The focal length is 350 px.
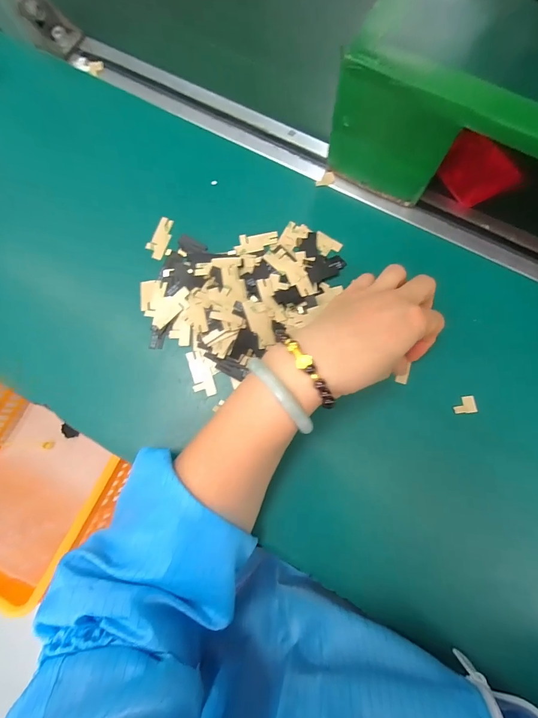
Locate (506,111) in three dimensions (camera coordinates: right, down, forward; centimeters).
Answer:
(14.7, -15.3, 21.9)

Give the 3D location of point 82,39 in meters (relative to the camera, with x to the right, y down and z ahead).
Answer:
(-0.196, -0.335, 0.370)

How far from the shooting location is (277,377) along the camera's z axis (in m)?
0.21

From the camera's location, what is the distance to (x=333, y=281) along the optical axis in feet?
1.02

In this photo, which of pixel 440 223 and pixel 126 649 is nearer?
pixel 126 649

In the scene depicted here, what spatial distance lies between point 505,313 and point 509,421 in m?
0.09

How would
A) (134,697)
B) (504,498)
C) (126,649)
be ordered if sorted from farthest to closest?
(504,498)
(126,649)
(134,697)

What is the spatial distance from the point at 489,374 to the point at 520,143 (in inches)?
6.78

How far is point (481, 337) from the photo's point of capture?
1.001ft

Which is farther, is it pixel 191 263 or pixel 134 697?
pixel 191 263

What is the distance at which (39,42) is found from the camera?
362 millimetres

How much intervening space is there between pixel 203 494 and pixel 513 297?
296mm

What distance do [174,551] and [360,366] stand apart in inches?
6.34

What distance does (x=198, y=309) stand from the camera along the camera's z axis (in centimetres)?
30.4

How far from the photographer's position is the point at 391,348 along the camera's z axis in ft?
0.73

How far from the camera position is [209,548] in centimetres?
21.9

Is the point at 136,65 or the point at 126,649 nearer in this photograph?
the point at 126,649

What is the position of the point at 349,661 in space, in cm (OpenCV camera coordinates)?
(5.4, 20.1, 23.5)

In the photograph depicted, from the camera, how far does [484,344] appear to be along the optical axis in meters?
0.30

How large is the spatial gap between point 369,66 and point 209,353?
23.1 cm

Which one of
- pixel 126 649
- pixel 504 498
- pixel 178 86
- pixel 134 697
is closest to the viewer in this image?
pixel 134 697

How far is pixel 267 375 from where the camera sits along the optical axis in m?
0.21

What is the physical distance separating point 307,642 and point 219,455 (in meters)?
0.16
